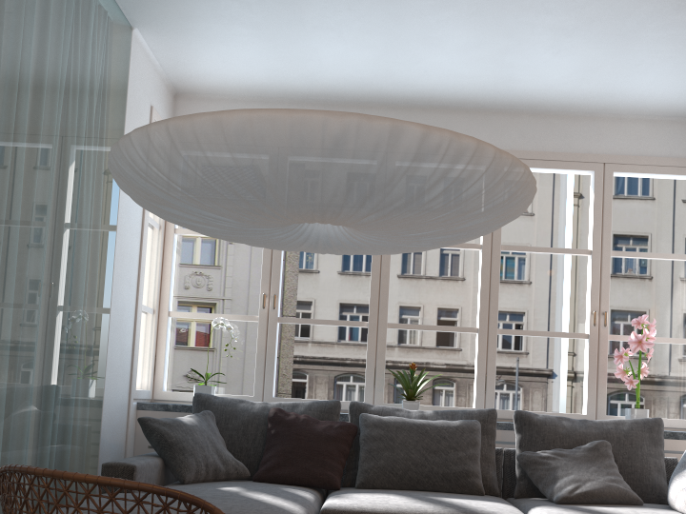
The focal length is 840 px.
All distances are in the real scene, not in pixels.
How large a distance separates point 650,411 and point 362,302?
21415 millimetres

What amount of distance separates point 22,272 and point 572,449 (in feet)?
9.27

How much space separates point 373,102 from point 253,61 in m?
0.89

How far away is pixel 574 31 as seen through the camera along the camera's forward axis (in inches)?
171

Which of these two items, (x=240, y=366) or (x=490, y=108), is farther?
(x=240, y=366)

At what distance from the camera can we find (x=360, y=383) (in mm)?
60395

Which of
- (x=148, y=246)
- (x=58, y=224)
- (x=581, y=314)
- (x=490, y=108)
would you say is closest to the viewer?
(x=58, y=224)

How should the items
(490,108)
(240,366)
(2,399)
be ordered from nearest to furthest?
(2,399) < (490,108) < (240,366)

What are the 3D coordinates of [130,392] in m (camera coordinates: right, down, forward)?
(-1.20, 0.77, 4.73)

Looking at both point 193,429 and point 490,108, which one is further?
point 490,108

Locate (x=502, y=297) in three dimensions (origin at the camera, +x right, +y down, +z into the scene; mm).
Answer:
(11094, 2823, 58357)

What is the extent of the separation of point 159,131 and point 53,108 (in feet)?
4.31

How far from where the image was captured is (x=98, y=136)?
4117 mm

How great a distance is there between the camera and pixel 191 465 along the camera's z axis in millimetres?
4021

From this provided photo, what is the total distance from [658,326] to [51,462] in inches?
2075

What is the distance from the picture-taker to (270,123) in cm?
231

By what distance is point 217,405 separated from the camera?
15.0 ft

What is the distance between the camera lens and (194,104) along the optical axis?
5539 mm

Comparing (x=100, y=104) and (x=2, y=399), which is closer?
(x=2, y=399)

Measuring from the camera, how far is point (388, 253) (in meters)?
3.30

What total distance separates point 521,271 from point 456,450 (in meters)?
55.2

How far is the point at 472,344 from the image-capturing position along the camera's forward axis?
5843cm

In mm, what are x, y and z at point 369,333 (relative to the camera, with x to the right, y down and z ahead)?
(164, 480, 5242)
